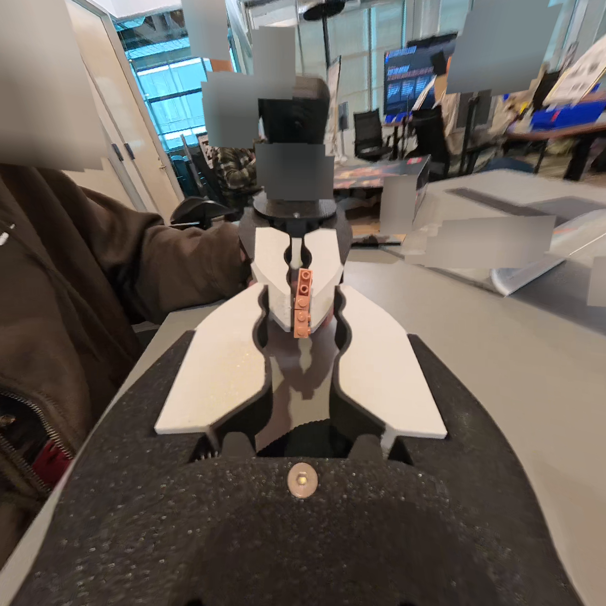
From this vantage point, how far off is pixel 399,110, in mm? 4848 mm
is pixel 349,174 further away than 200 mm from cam Yes
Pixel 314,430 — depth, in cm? 19.1 cm
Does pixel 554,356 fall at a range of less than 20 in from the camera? Yes
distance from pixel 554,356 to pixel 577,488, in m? 0.104 m
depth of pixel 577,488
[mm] 139 mm
